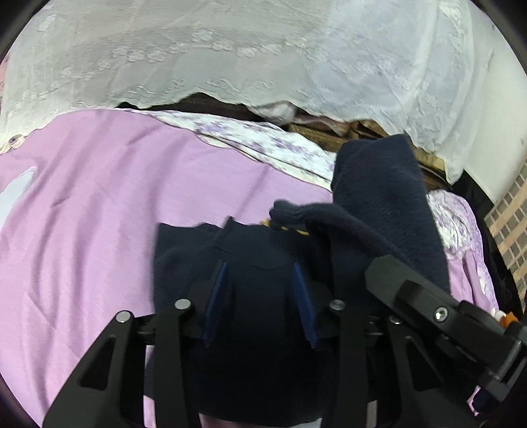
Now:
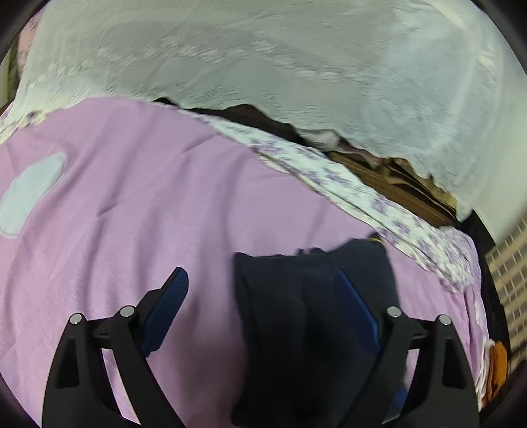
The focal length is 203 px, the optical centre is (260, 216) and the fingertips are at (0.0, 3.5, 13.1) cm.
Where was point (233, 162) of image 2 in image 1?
[171, 145]
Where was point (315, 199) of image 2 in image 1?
[255, 167]
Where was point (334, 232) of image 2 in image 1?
[274, 197]
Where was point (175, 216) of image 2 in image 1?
[113, 200]
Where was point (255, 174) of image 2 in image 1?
[194, 153]
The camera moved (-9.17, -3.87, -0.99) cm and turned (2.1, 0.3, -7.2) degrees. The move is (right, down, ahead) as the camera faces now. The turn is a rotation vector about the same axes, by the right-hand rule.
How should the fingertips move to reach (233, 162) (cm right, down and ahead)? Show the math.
In image 1: (171, 145)
Lens distortion: too large to triangulate
Depth by eye: about 32.5 cm
Right of the camera: about -4.6 cm
Down from the camera: about -8.9 cm
Offset = (right, down, depth) - fingertips = (-4.6, -8.9, 32.5) - (0.0, 3.5, 13.1) = (-4.6, -12.4, 19.4) cm
Between the fingers? no
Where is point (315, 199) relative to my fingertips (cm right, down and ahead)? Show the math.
In image 1: (255, 167)
Lens distortion: small
Corrected for the turn = (255, 167) rotated by (-2.1, -0.3, 7.2) degrees = (260, 174)
Parallax in x = 260 - 315 = -55 px
Pixels from centre = 260 - 260 = 0 px
Depth = (focal length * move right - pixels from centre * move ahead) / parallax = (203 * (-9.17) - 0 * (-0.99)) / (-55) = (-1861.51 - 0) / (-55) = -1861.51 / (-55) = 33.8 cm
Right of the camera: about 9.3 cm
Down from the camera: about -2.9 cm
Offset = (right, down, depth) - fingertips = (9.3, -2.9, 33.8) - (0.0, 3.5, 13.1) = (9.3, -6.4, 20.7) cm
Between the fingers? no
